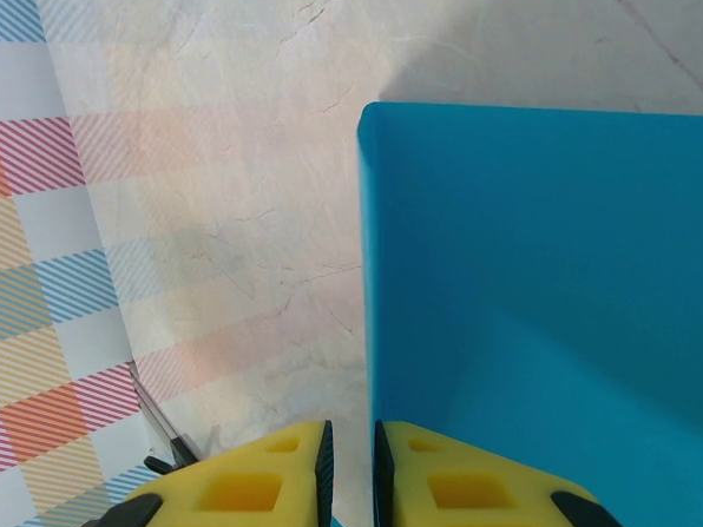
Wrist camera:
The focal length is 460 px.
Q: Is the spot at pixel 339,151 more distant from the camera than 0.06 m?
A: yep
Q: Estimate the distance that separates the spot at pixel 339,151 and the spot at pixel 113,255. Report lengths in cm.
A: Roughly 46.8 cm.
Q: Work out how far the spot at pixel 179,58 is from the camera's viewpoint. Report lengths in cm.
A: I'd say 23.4 cm.
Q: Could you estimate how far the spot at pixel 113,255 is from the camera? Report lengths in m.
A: Somewhere near 0.532 m.
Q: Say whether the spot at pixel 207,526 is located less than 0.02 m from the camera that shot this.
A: nope
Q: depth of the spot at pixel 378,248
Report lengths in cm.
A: The depth is 14.2 cm.
